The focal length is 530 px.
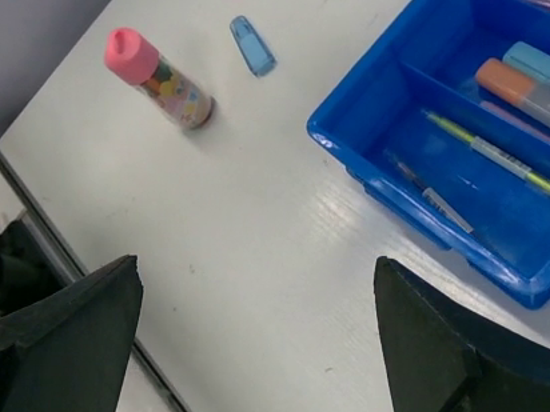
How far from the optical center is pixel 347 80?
0.388 m

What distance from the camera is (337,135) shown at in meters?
0.407

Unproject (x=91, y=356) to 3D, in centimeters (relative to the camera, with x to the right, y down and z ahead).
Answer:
(-3.9, 3.2, 11.1)

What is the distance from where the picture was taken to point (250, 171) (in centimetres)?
50.4

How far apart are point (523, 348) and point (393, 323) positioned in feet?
0.144

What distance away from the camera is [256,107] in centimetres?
52.8

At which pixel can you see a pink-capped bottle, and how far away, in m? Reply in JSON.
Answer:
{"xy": [159, 82], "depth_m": 0.484}

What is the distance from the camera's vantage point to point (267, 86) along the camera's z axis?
20.89 inches

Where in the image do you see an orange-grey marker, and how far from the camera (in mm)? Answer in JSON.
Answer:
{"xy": [545, 110], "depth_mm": 378}

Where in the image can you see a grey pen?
[431,194]

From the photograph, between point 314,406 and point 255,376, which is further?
point 255,376

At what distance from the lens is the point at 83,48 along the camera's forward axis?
69.7 cm

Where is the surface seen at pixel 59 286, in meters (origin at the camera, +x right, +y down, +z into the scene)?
(-0.228, 0.085, 0.553)

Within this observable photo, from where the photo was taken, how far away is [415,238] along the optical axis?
16.16 inches

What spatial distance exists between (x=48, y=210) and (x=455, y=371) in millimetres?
611

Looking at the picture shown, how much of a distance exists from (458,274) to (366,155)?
12.3 centimetres

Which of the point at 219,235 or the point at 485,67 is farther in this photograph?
the point at 219,235

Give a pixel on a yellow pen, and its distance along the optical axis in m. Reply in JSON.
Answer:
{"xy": [505, 162], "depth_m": 0.386}

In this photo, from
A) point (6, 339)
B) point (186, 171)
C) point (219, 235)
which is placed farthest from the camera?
point (186, 171)

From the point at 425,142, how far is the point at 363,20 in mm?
153

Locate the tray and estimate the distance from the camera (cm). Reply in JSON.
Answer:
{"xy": [411, 215], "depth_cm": 34.0}

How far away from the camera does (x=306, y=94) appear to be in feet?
1.657
